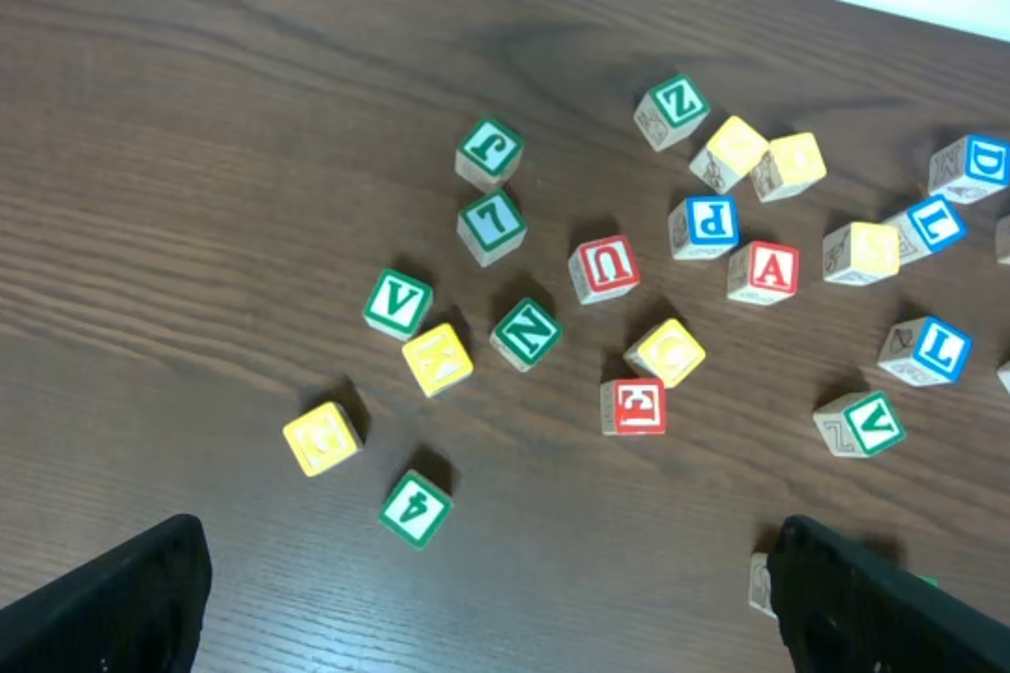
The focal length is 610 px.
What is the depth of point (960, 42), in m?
0.429
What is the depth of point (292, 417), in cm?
35.2
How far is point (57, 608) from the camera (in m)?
0.067
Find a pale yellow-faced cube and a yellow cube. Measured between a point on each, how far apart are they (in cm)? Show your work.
Pale yellow-faced cube: pixel (728, 157), depth ~ 36.7 cm
Yellow cube: pixel (436, 357), depth ~ 33.4 cm
Gap across the image ~ 21.1 cm
Depth gap = 36.7 - 33.4 = 3.3 cm
Distance = sqrt(gap across the image**2 + depth gap**2) = sqrt(21.1**2 + 3.3**2) = 21.4 cm
